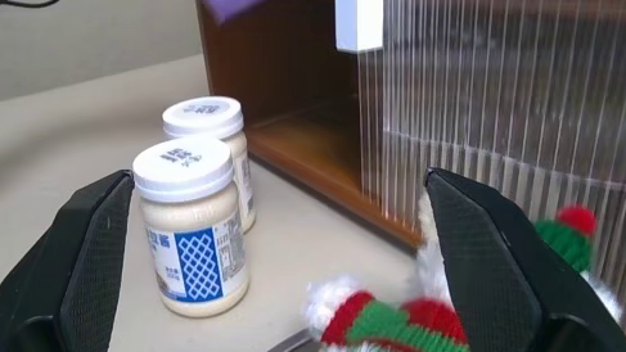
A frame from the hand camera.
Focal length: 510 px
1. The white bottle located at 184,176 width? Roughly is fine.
5 centimeters
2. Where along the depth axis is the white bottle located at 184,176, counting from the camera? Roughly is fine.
27 centimeters
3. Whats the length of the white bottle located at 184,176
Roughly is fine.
11 centimeters
